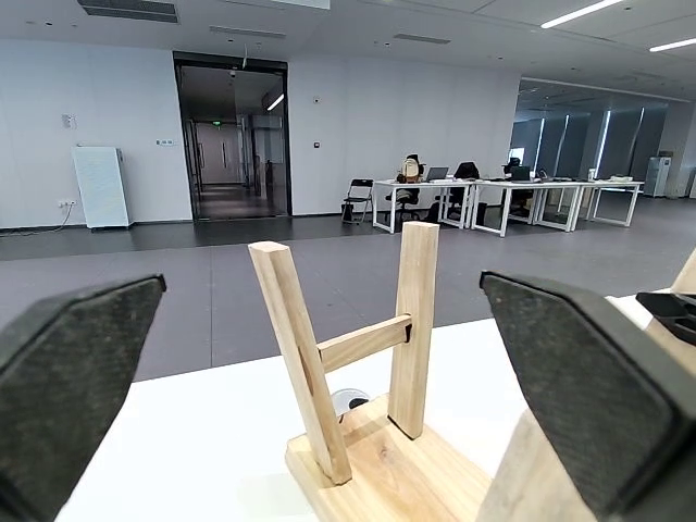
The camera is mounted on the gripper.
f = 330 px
<question>How wide does the pale wooden stool leg at (272, 258) measure? Tell me briefly.</question>
<answer>2.7 cm or so.</answer>
<question>For this image, determine the depth of the pale wooden stool leg at (272, 258). Tell me briefly.</question>
<answer>The pale wooden stool leg at (272, 258) sits about 22.6 cm away.</answer>
